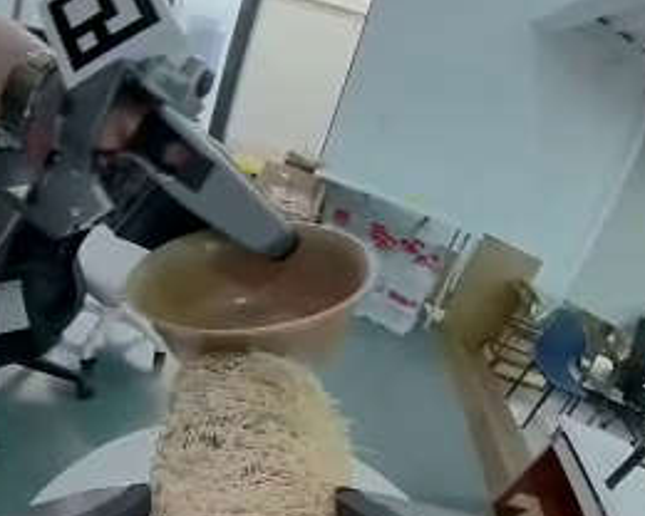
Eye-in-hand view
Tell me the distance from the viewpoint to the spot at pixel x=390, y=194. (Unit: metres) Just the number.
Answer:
2.66
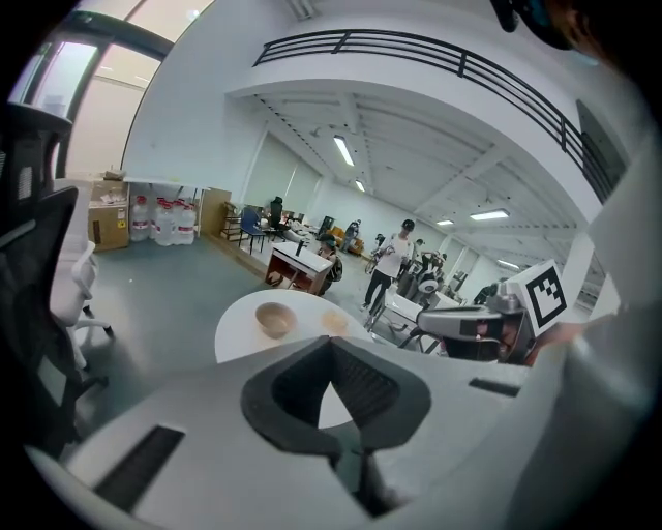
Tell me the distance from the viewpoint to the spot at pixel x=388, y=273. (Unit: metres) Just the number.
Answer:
2.38
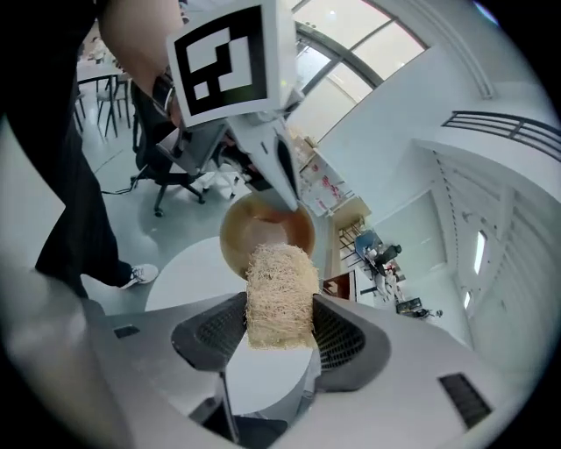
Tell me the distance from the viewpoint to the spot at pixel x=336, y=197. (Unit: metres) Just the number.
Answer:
2.14
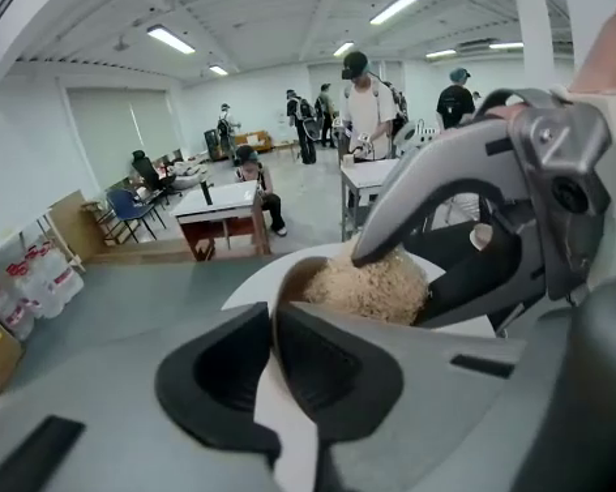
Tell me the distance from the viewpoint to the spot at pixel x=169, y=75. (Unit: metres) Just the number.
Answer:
2.98
